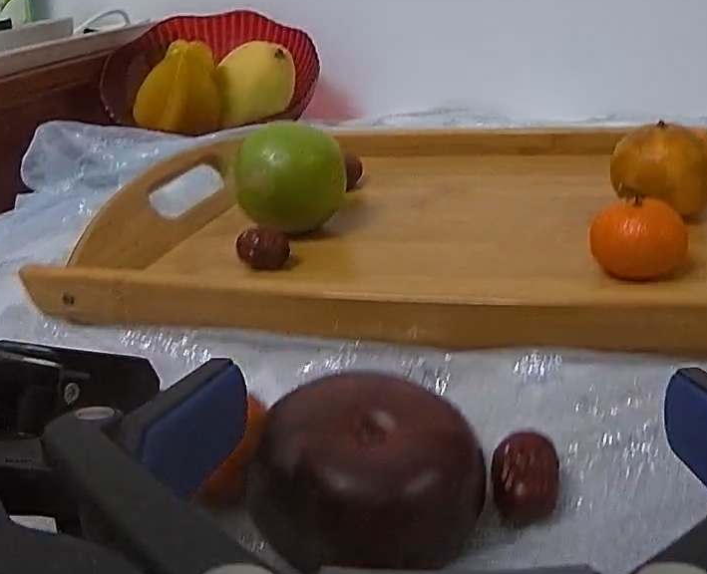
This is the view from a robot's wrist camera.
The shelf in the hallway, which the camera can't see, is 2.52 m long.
**Does pixel (693, 205) or the purple fruit @ (368, 478) sit farther from the camera? Answer in a sentence.**
Of pixel (693, 205) and the purple fruit @ (368, 478), the more distant from the viewpoint is pixel (693, 205).

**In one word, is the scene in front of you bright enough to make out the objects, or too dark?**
Bright

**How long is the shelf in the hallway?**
The hallway shelf is 2.52 m long.

**How far into the scene is the date @ (525, 475), counting from the camera? Give it in cm. Answer in a sentence.**
The range from the camera to the date @ (525, 475) is 19.9 centimetres.

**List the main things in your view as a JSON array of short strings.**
["wooden tray", "green round fruit", "orange fruits", "dark red dates", "dark purple-brown round object", "red bowl", "yellow star fruit", "yellow oval fruit", "clear plastic sheeting", "gripper fingers with blue pads"]

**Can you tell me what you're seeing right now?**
I see a wooden tray holding a green fruit, orange fruits and small dark red dates, with a large dark purple-brown round object and another date in front of it near my gripper, and a red bowl of yellow fruit behind.

**How far apart, point to point, are the date @ (525, 475) and the purple fruit @ (368, 478)? Give it in cm. Answer in a sentence.**
From the date @ (525, 475) to the purple fruit @ (368, 478) it is 4.8 centimetres.

